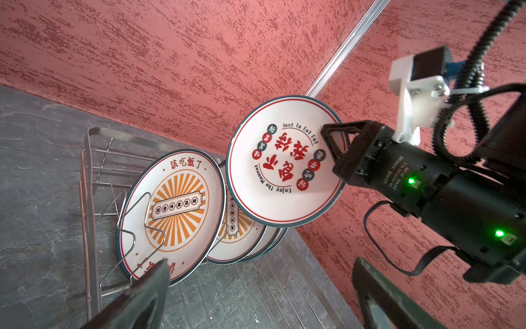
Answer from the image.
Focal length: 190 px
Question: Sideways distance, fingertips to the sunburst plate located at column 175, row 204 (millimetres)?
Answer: That's 122 millimetres left.

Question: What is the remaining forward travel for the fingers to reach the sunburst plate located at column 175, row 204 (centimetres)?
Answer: I'd say 15.9 centimetres.

